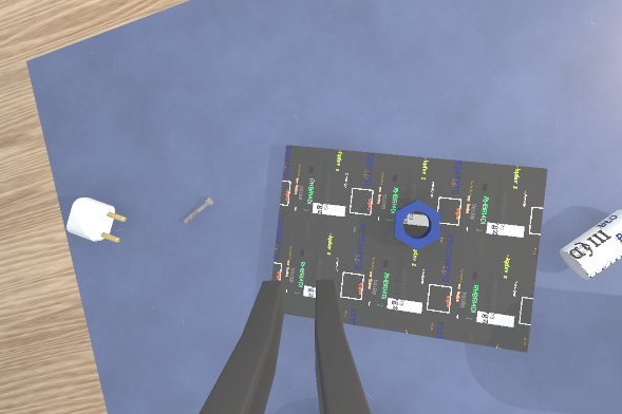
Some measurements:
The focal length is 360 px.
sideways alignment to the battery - Right 20.3 centimetres.
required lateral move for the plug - Left.
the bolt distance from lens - 30.7 centimetres.
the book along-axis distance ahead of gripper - 11.7 centimetres.
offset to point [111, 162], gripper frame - Left 18.3 centimetres, up 0.7 centimetres, forward 20.3 centimetres.
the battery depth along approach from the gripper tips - 9.1 centimetres.
